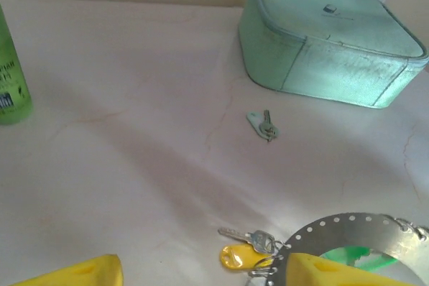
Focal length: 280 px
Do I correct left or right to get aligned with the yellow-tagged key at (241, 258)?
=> right
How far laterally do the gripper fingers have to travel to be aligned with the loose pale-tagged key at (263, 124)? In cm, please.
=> right by 7.8
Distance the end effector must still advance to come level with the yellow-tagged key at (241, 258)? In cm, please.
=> 11.8
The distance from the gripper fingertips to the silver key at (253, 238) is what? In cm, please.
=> 18.0
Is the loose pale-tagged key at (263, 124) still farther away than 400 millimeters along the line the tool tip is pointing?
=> no
